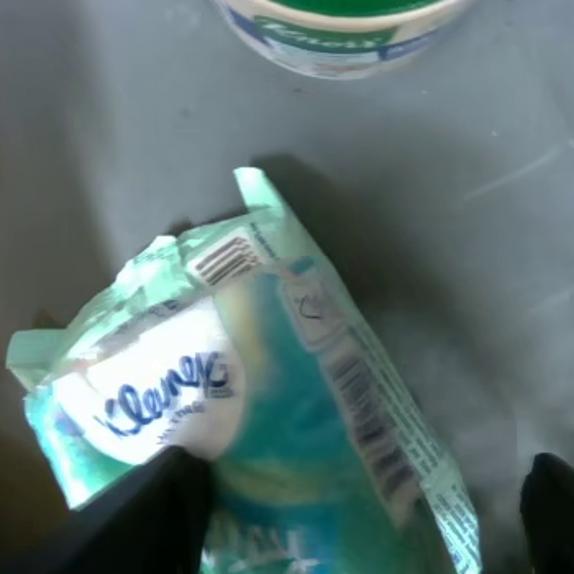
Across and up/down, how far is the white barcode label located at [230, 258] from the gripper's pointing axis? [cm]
Move 2.6 centimetres to the left and 3.0 centimetres up.
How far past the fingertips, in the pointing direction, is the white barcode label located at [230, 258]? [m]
0.030 metres or so.
